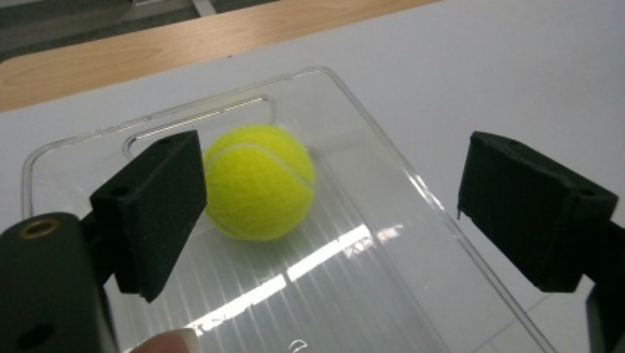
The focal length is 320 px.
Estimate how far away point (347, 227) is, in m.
0.211
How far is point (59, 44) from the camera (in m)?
1.199
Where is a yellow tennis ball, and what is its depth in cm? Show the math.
Position in the image: (258, 181)
Opposite edges: (259, 124), (259, 240)
Size in the image = 240 - 124 = 116 px
Actual size ≈ 6.2 cm
Distance = focal length * actual size / size in the image = 320 * 6.2 / 116 = 17.1 cm
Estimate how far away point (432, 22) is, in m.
0.356
